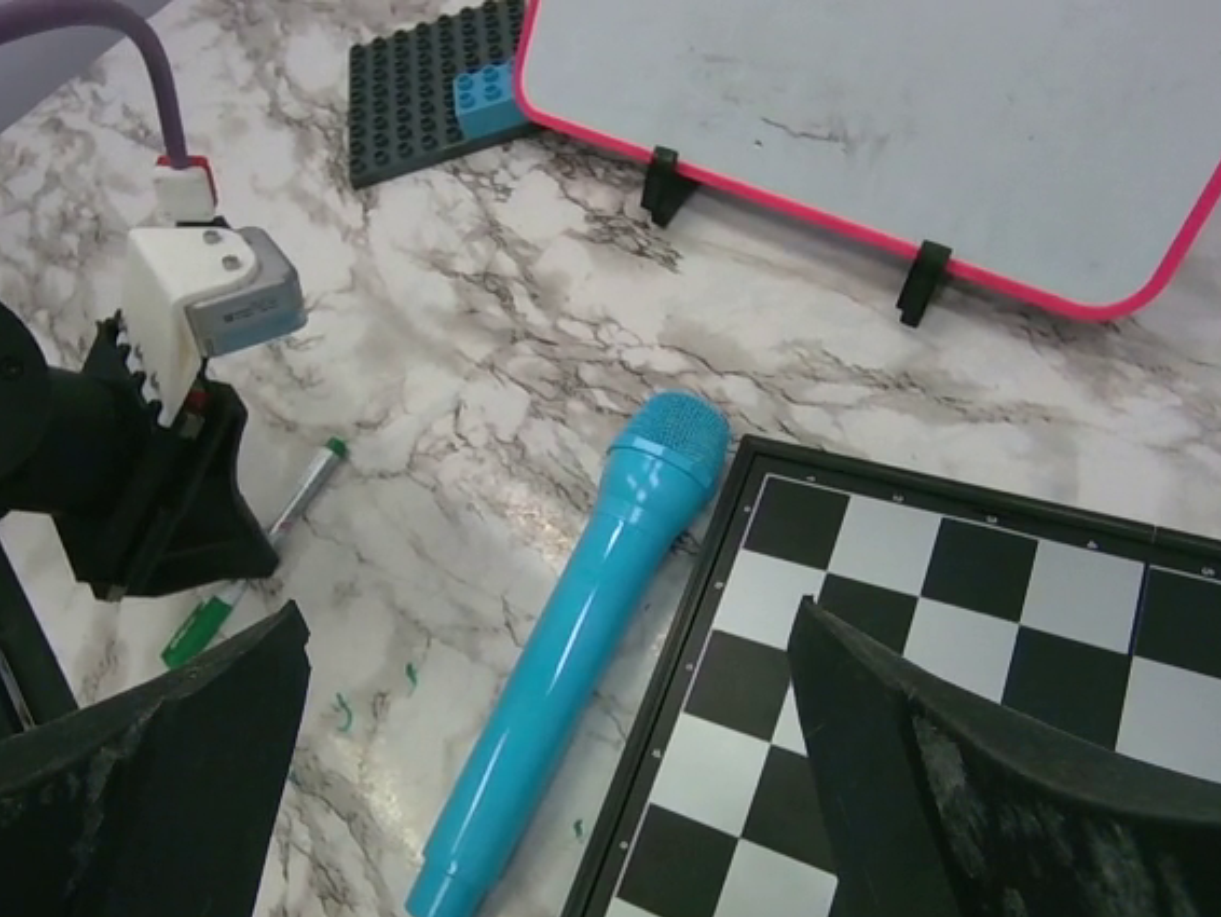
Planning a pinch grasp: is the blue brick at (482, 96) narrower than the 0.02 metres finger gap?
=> no
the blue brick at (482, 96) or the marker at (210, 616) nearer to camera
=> the marker
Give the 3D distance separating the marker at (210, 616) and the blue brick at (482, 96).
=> 0.333 metres
